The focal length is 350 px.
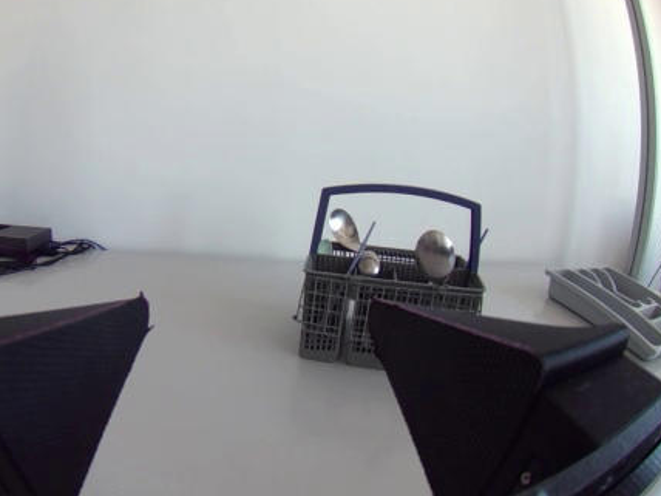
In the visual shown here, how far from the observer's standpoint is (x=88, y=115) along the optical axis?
633mm

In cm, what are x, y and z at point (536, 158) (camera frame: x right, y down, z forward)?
(62.8, -24.1, 89.2)

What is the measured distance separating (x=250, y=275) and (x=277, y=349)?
273 millimetres

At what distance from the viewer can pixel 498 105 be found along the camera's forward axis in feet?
2.711

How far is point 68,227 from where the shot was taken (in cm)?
69.4

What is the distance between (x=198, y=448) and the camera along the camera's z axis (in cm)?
25.7

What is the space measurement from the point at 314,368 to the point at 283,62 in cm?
63.3

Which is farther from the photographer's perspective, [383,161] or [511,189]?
[511,189]

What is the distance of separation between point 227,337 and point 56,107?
0.709 meters

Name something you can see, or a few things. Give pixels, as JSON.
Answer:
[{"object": "basket", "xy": [360, 322]}]

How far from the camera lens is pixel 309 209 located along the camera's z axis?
80.2cm

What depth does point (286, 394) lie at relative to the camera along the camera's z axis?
35.6 cm

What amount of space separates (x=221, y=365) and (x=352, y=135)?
584 millimetres

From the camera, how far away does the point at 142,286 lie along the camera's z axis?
1.846 feet

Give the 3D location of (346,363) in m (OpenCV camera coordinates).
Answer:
(0.025, 0.146, 0.429)

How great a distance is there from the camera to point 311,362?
42.4 cm

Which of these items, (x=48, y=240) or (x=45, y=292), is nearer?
(x=45, y=292)

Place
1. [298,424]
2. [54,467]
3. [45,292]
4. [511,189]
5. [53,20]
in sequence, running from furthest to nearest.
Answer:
1. [511,189]
2. [53,20]
3. [45,292]
4. [298,424]
5. [54,467]
